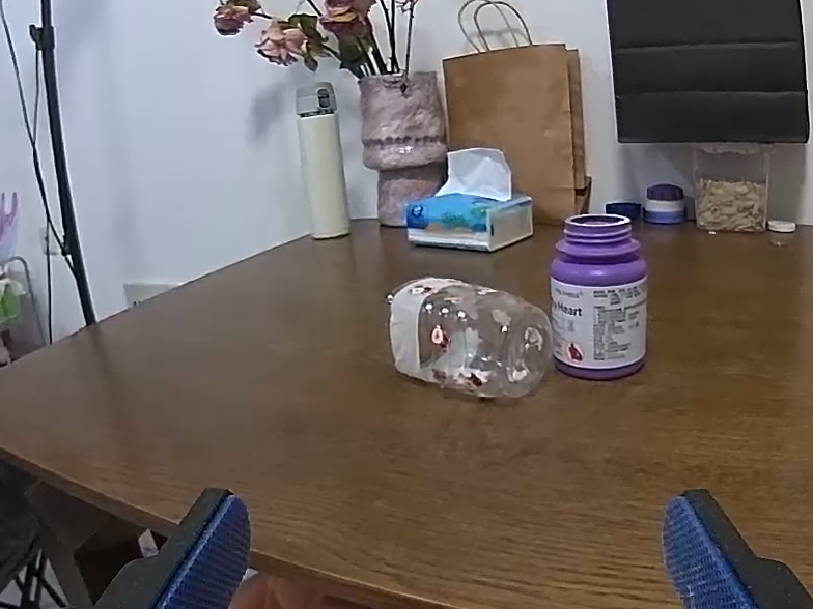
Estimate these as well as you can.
If the robot turned its wrist camera as little as possible so that the purple jar at column 596, row 265 just slipped out of view, would it turn left or right?
left

Was the camera aimed too far right to have the purple jar at column 596, row 265 centred?
no

